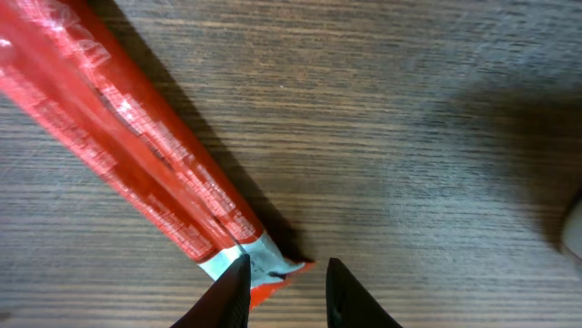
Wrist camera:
offset from gripper axis to the red snack packet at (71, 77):
5.2 centimetres left; 6.1 centimetres up
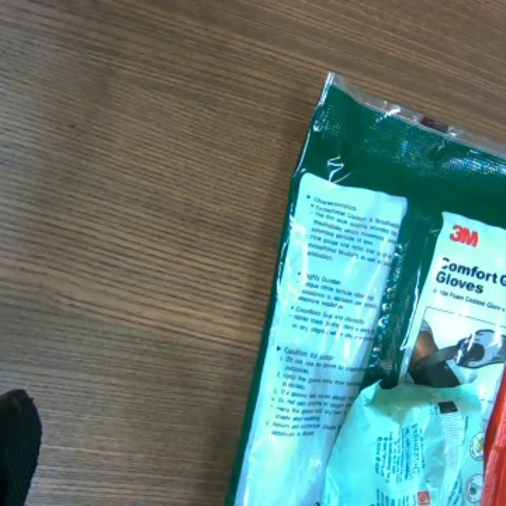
offset from gripper axis to the package at (415, 197):
6.4 centimetres right; 0.2 centimetres up
